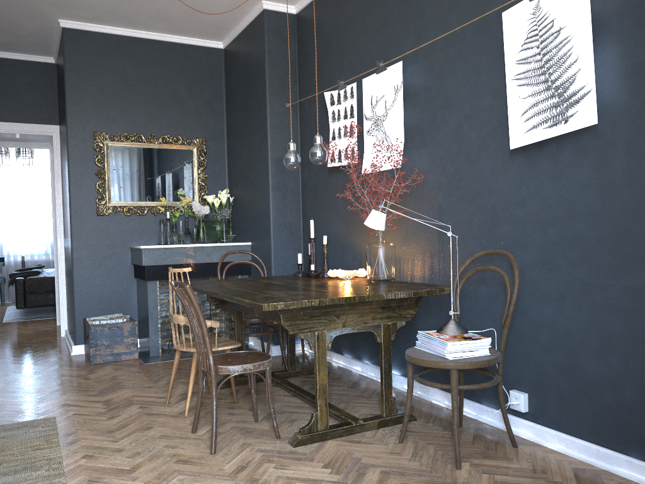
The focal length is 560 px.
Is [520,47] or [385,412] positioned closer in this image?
[520,47]

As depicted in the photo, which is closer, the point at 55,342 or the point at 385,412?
the point at 385,412

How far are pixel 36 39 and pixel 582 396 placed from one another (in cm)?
561

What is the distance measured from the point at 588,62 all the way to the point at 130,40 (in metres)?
4.35

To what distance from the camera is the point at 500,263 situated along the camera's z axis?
287 centimetres

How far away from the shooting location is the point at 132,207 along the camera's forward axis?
527 centimetres

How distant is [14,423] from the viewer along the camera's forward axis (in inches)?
124

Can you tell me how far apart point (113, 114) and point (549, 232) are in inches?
164

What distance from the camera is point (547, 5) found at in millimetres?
2443

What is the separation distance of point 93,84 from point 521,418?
455 centimetres

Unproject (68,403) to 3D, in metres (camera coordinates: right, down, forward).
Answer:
(-1.61, 0.96, 3.53)

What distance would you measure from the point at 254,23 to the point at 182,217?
195 centimetres

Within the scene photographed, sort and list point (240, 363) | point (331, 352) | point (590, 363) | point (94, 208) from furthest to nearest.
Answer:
point (94, 208) → point (331, 352) → point (240, 363) → point (590, 363)

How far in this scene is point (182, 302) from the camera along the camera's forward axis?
2812mm

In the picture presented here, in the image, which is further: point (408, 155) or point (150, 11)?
point (150, 11)

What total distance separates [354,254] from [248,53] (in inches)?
88.9

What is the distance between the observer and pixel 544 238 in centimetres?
262

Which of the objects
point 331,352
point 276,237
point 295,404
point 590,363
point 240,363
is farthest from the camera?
point 276,237

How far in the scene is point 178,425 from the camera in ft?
10.0

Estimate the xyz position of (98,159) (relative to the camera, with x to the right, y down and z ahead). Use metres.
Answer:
(-2.06, -0.84, 5.13)

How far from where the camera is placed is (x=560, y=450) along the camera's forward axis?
254 centimetres

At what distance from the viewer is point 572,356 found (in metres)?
2.51

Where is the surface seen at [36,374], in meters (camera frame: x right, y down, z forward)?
(-2.23, 0.96, 4.35)
